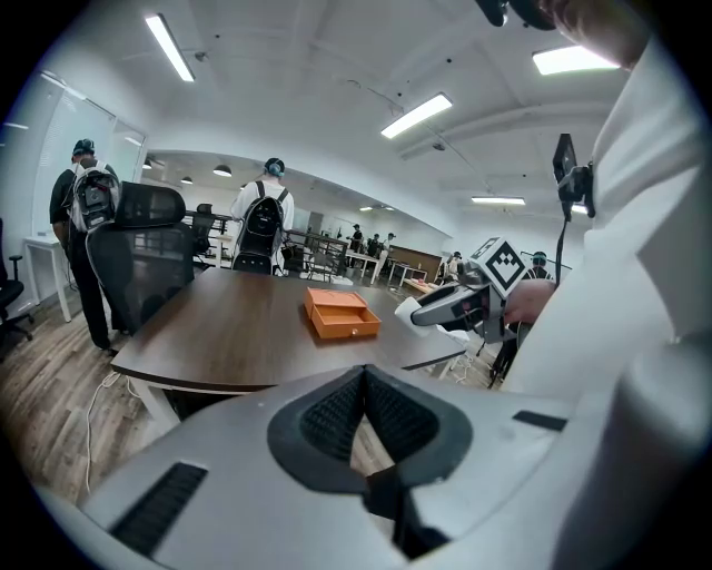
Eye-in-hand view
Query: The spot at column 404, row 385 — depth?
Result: approximately 7.8 centimeters
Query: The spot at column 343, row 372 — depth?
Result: approximately 9.6 centimeters
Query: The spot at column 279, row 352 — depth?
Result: approximately 42.0 centimeters
